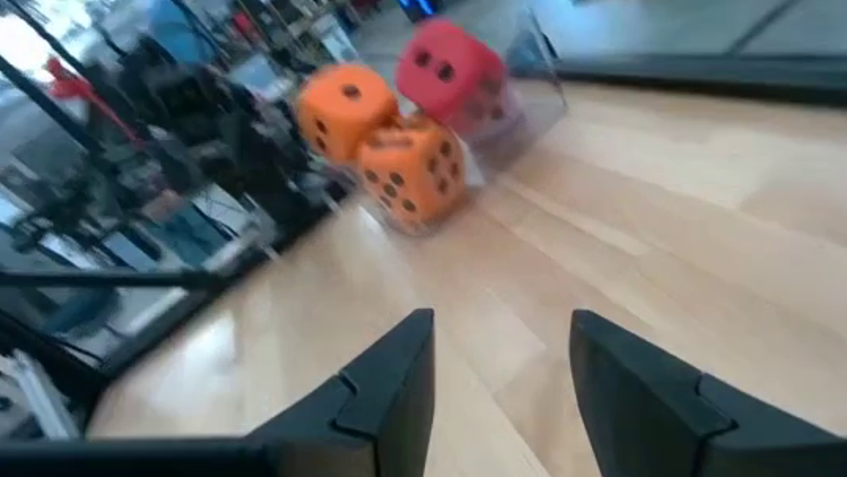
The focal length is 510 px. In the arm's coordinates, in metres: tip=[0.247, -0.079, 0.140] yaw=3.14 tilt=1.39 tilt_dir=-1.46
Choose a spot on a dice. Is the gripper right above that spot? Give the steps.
Dice: at (345, 104)
Spot straight below the gripper: below the picture
Gap right in the picture ≈ -0.149 m
Gap up in the picture ≈ 0.418 m
Picture right, in the arm's axes = (cos(yaw), sin(yaw)) = (cos(3.14), sin(3.14)) = (-1.000, 0.002)
Picture up, in the arm's axes = (-sin(yaw), cos(yaw)) = (-0.002, -1.000)
Move = gap right × picture right + gap up × picture up = -0.149 × (-1.000, 0.002) + 0.418 × (-0.002, -1.000) = (0.148, -0.418) m
Goal = tip + move = (0.247, -0.079) + (0.148, -0.418) = (0.395, -0.497) m
Length of the move = √(0.148² + (-0.418)²) = 0.443 m
Lined up (within 0.02 m)? 0.443 ≥ 0.02, so no
